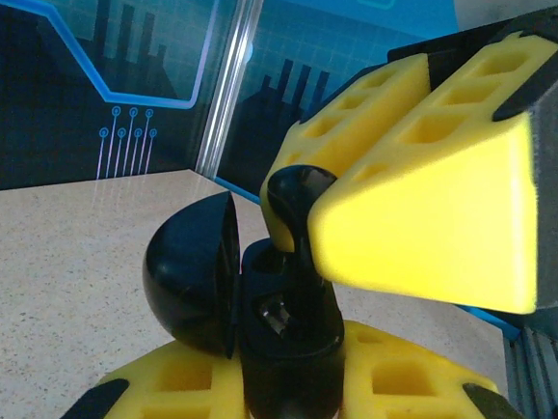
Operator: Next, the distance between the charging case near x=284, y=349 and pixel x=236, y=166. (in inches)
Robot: roughly 33.2in
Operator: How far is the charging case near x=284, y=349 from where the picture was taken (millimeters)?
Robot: roughly 64mm
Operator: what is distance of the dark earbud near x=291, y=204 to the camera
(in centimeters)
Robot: roughly 7.1cm
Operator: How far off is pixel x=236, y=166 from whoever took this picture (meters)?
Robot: roughly 0.891m
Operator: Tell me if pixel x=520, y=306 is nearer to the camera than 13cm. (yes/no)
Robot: yes
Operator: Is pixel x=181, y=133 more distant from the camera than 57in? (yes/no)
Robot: no
